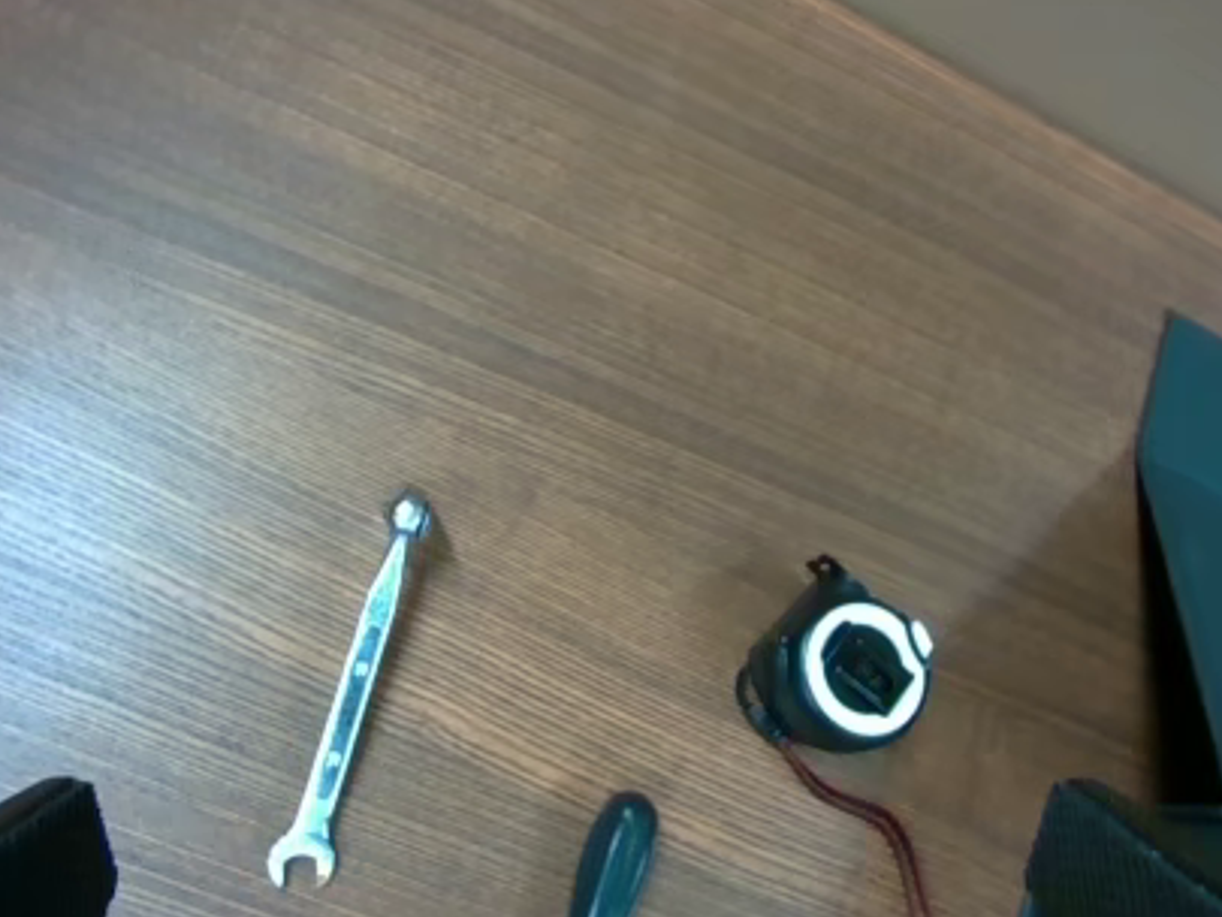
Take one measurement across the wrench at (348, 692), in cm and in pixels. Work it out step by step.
True size ≈ 12.0 cm
Edges: (304, 853), (404, 493)
Size in the image = √((404 - 304)² + (853 - 493)²) = 374 px
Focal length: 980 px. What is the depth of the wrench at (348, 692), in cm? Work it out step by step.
Depth = focal length · true size / size in the image = 980 · 12.0 / 374 = 31.4 cm
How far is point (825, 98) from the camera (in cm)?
44.1
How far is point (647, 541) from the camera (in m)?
0.362
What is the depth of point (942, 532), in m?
0.394
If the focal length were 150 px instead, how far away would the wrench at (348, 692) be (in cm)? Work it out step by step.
Depth = focal length · true size / size in the image = 150 · 12.0 / 374 = 4.8 cm
